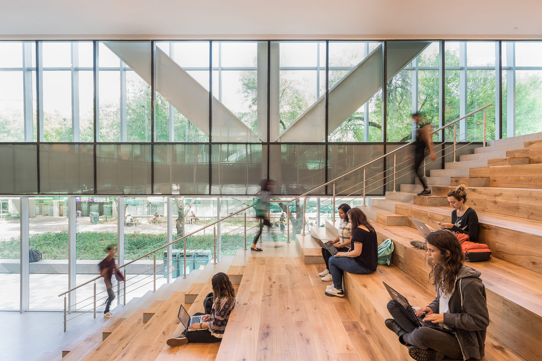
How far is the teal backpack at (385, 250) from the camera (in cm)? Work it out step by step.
Edges: (387, 238), (384, 264)
Actual size: about 35.6 cm
Size in pixels = sqrt((387 - 384)^2 + (264 - 238)^2) = 26 px
Focal length: about 260 px
Depth = focal length * actual size / size in pixels = 260 * 35.6 / 26 = 356.0 cm
